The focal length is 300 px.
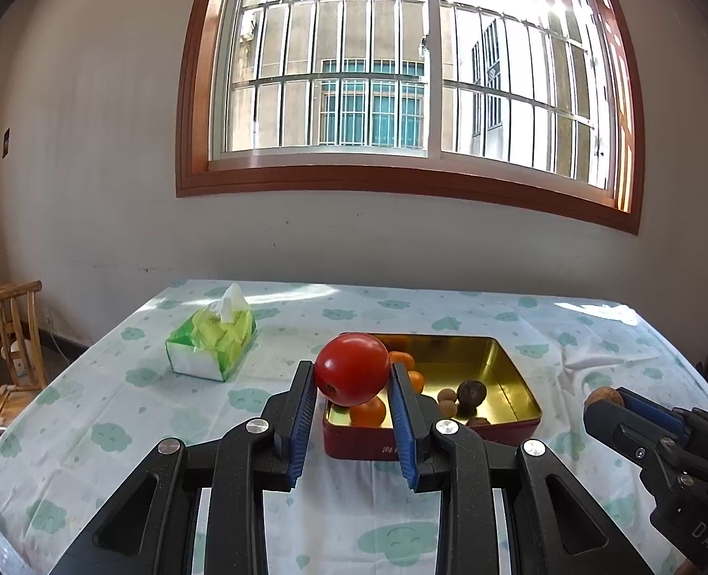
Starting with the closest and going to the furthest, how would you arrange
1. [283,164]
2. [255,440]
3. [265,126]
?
[255,440] < [283,164] < [265,126]

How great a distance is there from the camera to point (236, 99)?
0.830m

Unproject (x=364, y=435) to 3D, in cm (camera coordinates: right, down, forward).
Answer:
(0.9, 13.4, 24.5)

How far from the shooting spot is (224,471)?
58 mm

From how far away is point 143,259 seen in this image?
0.861 meters

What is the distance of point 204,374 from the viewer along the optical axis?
0.361 m

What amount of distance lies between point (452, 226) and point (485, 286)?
0.199 m

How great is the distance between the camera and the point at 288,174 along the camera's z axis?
2.390 ft

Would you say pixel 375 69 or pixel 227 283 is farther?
pixel 375 69

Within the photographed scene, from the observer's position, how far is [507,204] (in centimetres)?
70.3

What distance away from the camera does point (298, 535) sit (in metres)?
0.180

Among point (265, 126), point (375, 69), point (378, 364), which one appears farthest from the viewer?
point (265, 126)

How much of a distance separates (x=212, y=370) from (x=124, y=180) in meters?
0.888

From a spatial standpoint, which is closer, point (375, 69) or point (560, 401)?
point (560, 401)

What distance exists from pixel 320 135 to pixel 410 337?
2.574ft

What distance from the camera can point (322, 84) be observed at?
2.725 feet

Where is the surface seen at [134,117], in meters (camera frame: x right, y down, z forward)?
(-0.749, -0.589, 0.679)

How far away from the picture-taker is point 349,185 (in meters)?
0.729

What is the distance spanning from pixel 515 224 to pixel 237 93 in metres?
1.004

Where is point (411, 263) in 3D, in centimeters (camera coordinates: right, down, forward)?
(15.5, -6.5, 79.1)

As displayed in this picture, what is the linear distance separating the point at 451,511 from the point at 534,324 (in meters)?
0.616

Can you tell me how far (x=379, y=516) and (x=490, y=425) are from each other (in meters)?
0.135
